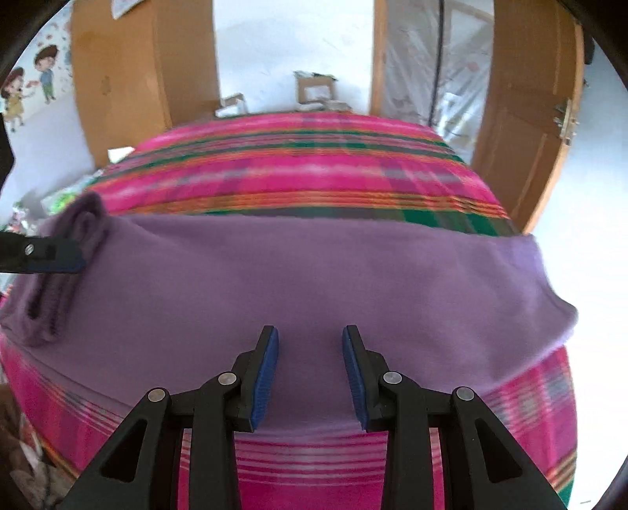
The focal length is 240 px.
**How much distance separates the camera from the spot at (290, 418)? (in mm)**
94 mm

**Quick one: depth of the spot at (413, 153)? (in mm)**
333 mm

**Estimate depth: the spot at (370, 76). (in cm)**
102.7 cm

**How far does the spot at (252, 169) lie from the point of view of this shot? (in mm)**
284 mm

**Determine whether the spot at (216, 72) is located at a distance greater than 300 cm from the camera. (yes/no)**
no

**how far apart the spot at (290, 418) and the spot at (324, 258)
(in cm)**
9.8 cm

